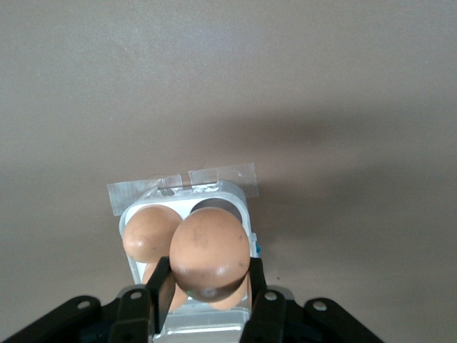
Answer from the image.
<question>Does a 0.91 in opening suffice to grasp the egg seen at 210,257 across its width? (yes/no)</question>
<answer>no</answer>
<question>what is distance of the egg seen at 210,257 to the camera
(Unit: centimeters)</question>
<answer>13.3 cm</answer>
